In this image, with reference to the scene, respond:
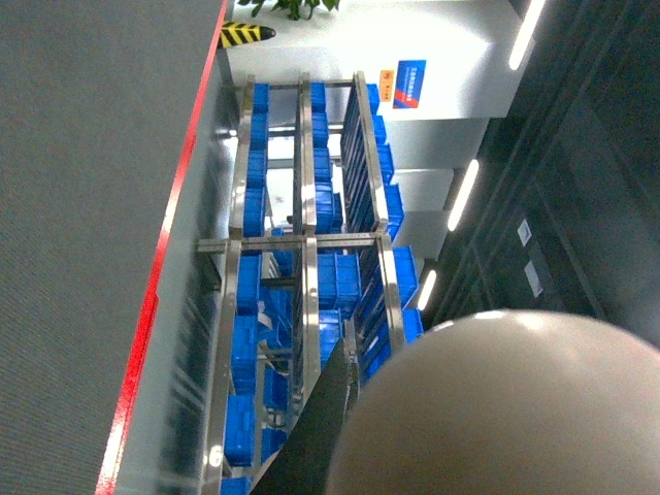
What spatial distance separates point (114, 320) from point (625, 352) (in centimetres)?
34.5

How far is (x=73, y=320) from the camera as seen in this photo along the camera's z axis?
27.8 centimetres

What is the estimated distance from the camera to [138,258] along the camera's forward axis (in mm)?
377

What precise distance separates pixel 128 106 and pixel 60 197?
14.7cm

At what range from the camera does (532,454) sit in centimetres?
6.2

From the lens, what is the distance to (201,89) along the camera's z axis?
649 millimetres

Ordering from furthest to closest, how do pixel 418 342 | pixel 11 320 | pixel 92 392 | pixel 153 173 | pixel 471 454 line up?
pixel 153 173
pixel 92 392
pixel 11 320
pixel 418 342
pixel 471 454

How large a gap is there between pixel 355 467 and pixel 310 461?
0.48 inches

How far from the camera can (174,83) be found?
0.51 metres

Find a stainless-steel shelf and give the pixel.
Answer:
(304, 241)

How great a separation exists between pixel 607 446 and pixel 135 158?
0.42 metres

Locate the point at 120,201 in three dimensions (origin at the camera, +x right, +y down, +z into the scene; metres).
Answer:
(-0.188, -0.049, 0.354)

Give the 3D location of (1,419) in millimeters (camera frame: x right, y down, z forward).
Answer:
(-175, 83, 215)

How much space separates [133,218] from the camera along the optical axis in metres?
0.37

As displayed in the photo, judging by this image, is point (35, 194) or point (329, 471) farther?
point (35, 194)

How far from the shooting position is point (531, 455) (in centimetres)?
6.2

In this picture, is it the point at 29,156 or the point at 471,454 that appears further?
the point at 29,156

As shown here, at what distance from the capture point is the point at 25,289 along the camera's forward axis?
0.24m
